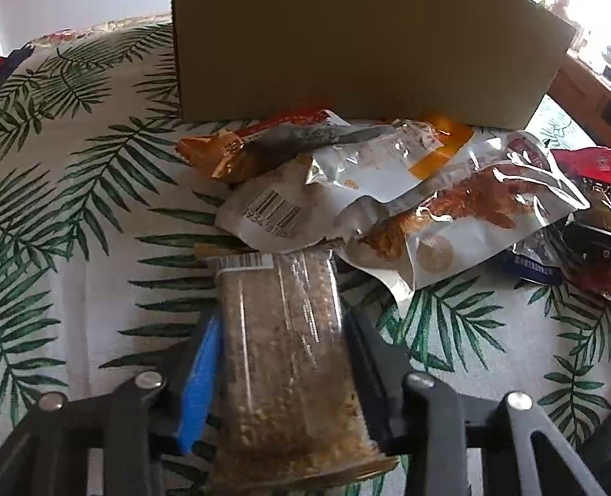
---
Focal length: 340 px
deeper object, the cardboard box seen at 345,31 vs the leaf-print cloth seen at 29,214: The cardboard box
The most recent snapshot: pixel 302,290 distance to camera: 12.0 centimeters
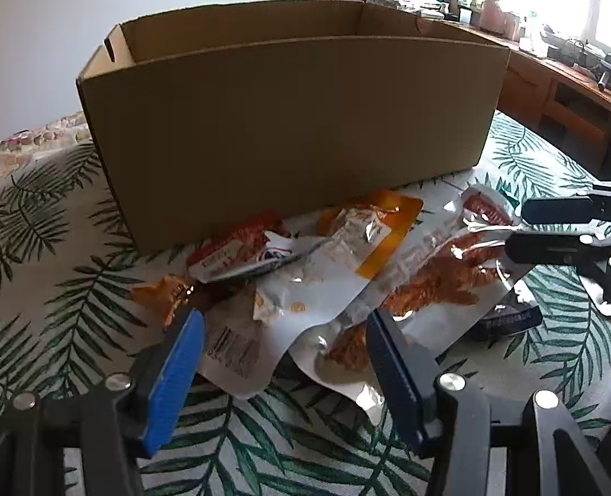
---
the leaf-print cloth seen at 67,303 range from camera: 17.5 centimeters
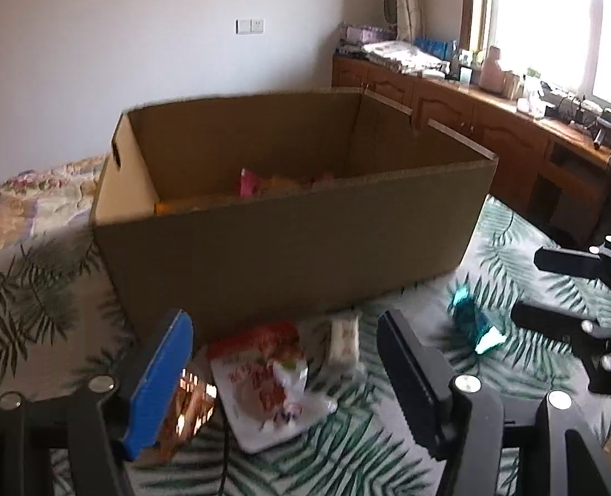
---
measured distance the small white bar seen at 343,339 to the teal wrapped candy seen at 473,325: 11.3 centimeters
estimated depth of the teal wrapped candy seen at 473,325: 25.5 centimeters
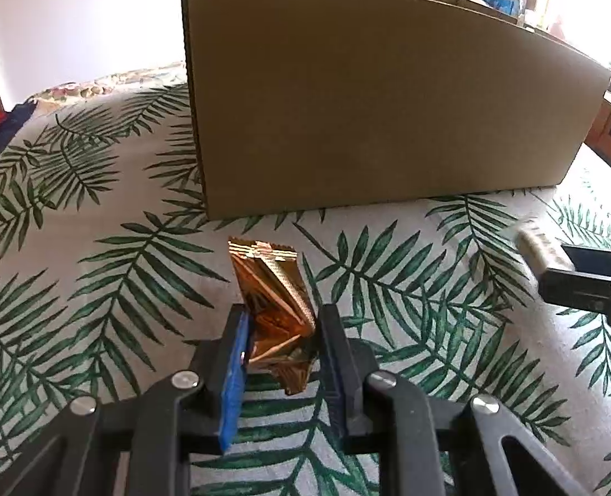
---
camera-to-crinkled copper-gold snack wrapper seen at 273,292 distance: 11.7 centimeters
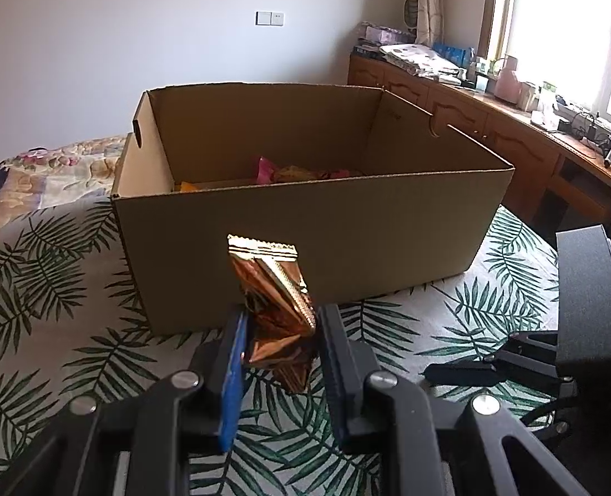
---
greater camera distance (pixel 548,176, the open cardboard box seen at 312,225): Pixel 548,176
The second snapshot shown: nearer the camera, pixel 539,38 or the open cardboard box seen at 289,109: The open cardboard box seen at 289,109
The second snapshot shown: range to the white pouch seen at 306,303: 15.6 centimeters
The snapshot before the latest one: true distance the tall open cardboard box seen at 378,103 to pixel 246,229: 9.3 centimeters
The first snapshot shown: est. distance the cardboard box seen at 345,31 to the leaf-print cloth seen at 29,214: 20.3 centimeters
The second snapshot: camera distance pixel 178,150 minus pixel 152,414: 9.7 centimeters
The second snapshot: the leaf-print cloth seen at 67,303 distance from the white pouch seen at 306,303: 15.1 centimeters
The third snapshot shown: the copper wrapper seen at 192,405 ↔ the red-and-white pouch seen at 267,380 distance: 5.1 centimeters
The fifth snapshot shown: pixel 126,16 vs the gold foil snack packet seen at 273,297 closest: The gold foil snack packet seen at 273,297
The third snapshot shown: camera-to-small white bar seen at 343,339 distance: 24.0 centimeters
